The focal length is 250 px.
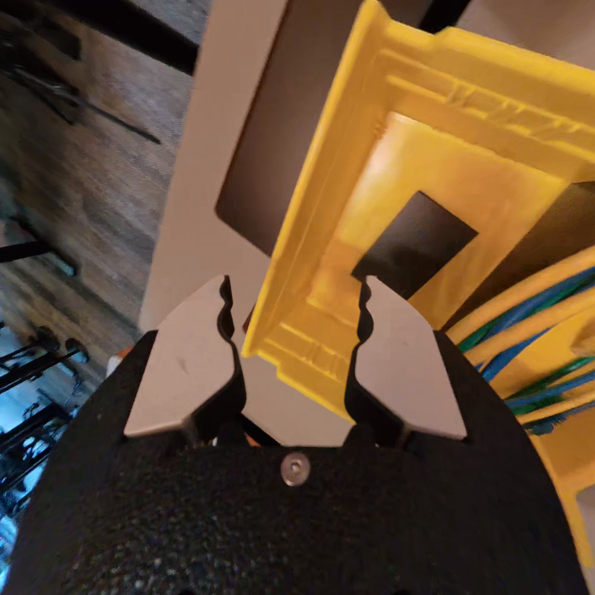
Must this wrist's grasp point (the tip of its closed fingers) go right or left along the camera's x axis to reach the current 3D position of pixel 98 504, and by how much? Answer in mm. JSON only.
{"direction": "left", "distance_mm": 38}

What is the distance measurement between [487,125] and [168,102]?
1223 mm

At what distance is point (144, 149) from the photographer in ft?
3.588

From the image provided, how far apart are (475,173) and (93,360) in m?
2.730

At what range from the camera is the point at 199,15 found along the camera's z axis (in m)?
0.811

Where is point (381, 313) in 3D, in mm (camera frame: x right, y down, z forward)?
(32, 6, 97)

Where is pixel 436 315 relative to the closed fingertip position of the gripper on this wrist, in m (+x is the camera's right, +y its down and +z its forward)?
(0.129, 0.027, 0.089)

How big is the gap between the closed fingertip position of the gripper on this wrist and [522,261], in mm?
182

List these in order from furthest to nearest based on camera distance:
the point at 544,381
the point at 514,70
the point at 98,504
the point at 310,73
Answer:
the point at 544,381 > the point at 310,73 > the point at 514,70 > the point at 98,504

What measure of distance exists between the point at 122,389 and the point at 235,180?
239 millimetres

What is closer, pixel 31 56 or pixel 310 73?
pixel 310 73

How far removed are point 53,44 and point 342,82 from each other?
1608mm

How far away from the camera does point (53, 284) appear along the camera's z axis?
1833 mm

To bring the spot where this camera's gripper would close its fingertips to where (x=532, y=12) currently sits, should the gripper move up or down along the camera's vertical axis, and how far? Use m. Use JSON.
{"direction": "up", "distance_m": 0.157}

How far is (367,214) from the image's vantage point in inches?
8.68

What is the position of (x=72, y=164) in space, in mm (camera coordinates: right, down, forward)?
(-1162, -685, 1287)

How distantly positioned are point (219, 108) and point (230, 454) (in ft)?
0.934

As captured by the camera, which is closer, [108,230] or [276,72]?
[276,72]

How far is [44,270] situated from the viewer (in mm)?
1805

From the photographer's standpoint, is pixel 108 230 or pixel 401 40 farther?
pixel 108 230

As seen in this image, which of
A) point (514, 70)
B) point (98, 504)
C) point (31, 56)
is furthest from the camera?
point (31, 56)

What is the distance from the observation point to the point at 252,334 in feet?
0.633

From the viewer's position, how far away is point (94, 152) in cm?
120.0

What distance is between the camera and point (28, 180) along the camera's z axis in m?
1.462

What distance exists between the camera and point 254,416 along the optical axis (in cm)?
41.0

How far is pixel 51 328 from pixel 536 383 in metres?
3.028

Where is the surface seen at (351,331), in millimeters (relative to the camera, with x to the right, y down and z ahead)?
(58, 36, 266)
